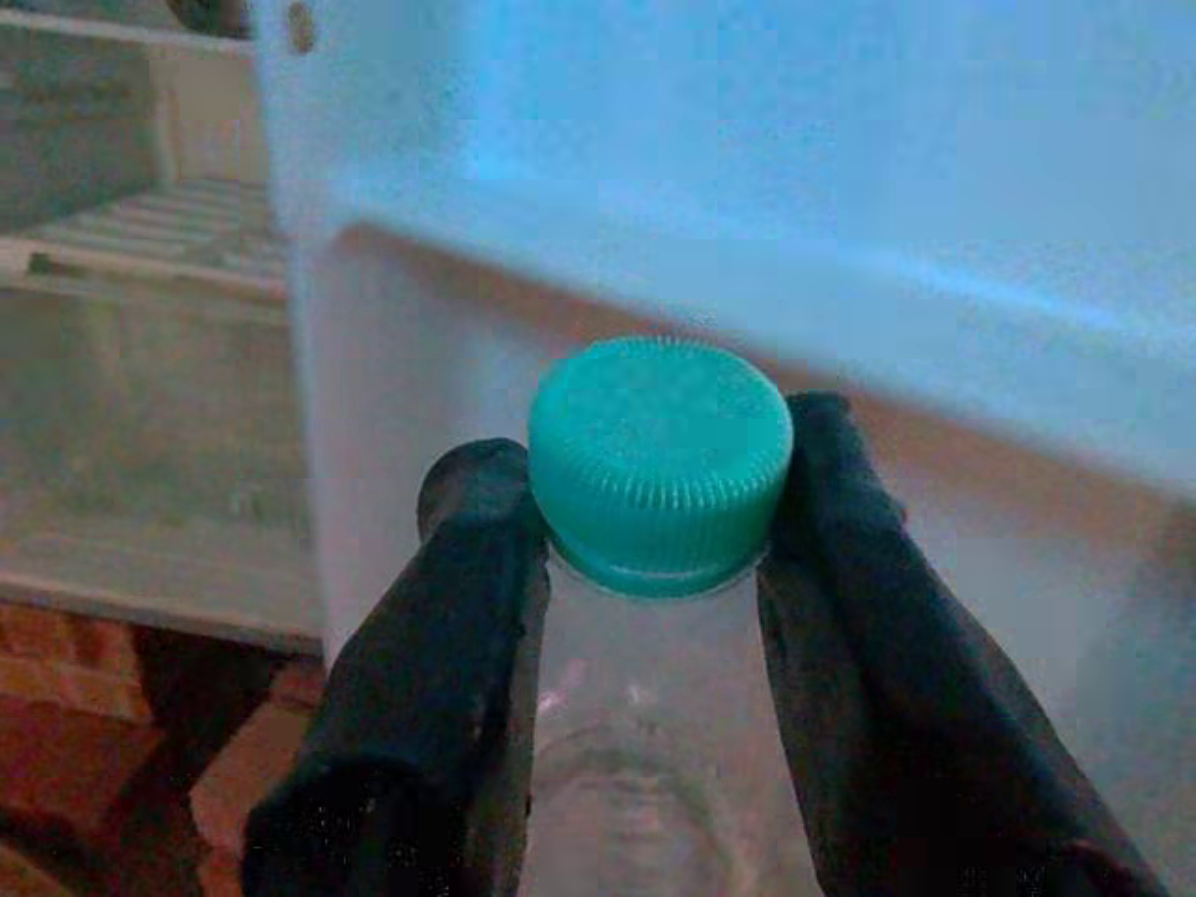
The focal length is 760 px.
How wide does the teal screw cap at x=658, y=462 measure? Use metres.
About 0.028 metres, judging by the image.
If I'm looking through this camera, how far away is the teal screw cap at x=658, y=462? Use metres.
Approximately 0.077 metres.
